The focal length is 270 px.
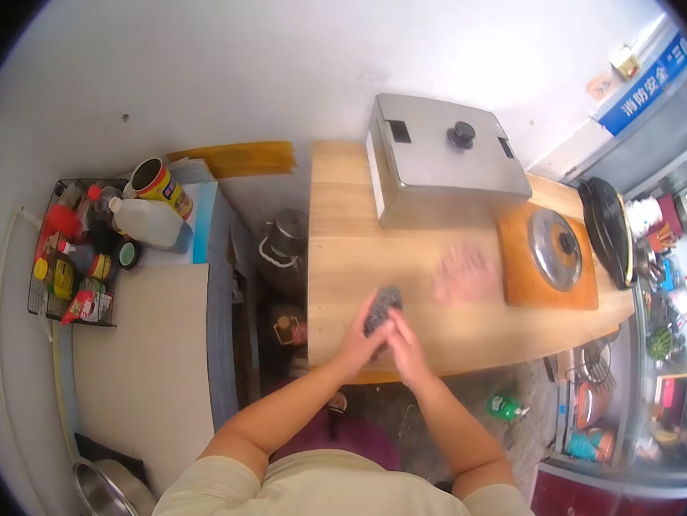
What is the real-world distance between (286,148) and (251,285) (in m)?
0.602

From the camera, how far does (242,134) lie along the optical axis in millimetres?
632

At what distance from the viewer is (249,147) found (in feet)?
2.234

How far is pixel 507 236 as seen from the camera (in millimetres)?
588

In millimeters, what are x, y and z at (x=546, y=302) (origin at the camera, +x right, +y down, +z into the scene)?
(516, 105, 521)

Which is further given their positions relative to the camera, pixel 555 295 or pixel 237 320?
pixel 237 320

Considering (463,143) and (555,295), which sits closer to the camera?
(463,143)

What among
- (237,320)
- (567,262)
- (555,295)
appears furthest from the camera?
(237,320)

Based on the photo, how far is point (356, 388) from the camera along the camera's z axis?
3.688ft

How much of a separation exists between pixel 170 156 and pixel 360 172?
57.8cm

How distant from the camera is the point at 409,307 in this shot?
528 mm

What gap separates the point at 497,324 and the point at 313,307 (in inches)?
15.95

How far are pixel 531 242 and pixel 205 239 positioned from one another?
867 millimetres

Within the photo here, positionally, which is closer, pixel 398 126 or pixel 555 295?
pixel 398 126

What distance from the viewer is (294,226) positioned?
0.833 m

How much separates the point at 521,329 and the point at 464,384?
2.743 feet

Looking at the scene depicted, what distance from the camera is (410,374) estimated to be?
34.5 cm

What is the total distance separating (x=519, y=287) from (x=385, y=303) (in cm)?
38.3

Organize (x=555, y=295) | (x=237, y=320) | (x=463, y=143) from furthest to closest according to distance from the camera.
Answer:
(x=237, y=320) → (x=555, y=295) → (x=463, y=143)

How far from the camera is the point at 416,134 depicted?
0.457 meters

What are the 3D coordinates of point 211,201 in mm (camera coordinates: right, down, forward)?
(-367, -161, 663)

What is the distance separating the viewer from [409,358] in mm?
354

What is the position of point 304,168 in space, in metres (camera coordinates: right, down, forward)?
(-0.124, -0.281, 0.796)
